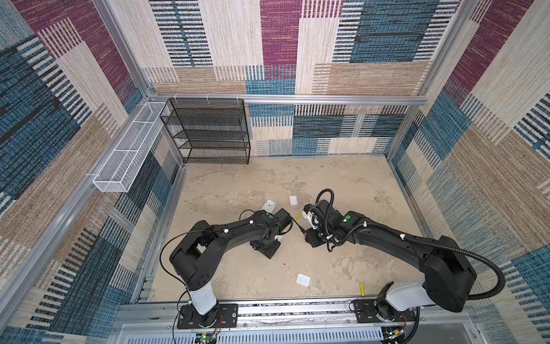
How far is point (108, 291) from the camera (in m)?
0.726
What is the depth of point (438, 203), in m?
0.907
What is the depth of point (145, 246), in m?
0.931
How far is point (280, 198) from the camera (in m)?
1.052
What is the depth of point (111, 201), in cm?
74.4
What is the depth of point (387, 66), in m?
0.890
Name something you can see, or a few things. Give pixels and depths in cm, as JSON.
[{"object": "black mesh shelf rack", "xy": [205, 131], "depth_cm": 112.5}]
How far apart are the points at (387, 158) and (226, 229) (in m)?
1.085
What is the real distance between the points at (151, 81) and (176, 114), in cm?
15.5
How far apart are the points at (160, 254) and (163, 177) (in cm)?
73.6
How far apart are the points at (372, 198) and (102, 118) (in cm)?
112.9
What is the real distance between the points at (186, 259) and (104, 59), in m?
0.729
